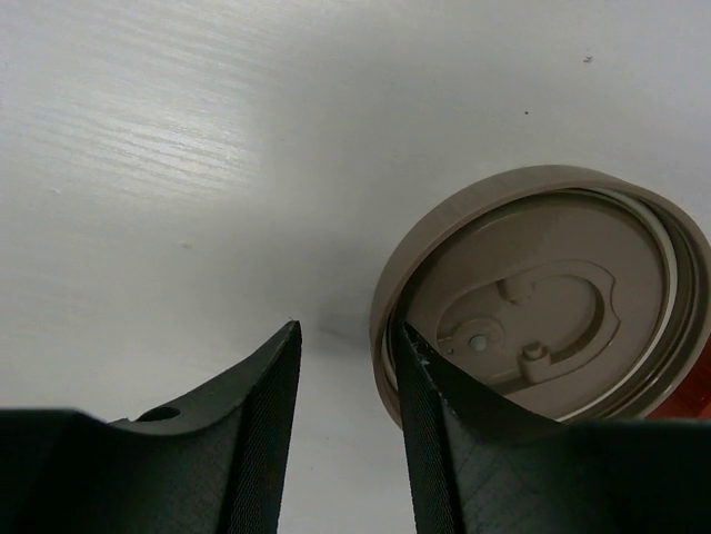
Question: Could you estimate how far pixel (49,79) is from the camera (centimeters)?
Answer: Approx. 11.7 cm

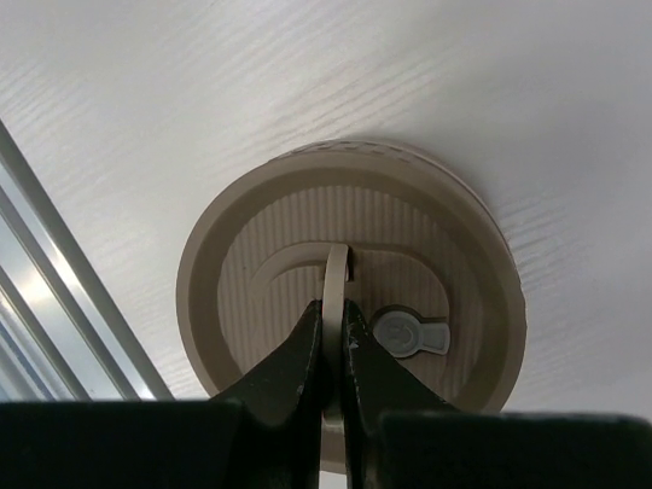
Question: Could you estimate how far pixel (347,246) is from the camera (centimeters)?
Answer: Approx. 14.1 cm

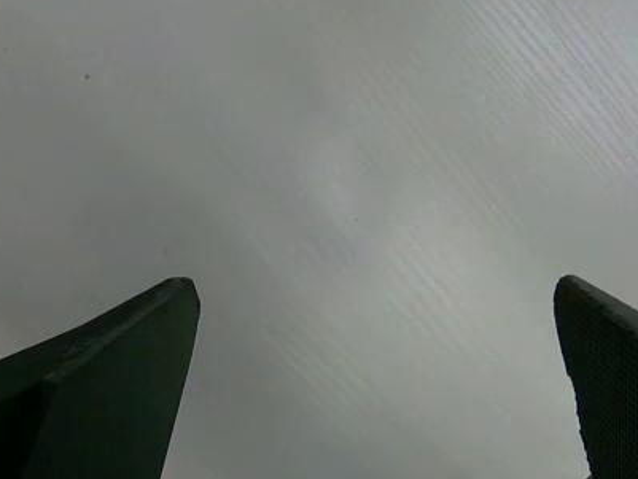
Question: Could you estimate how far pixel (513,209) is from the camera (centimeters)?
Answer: Approx. 28.4 cm

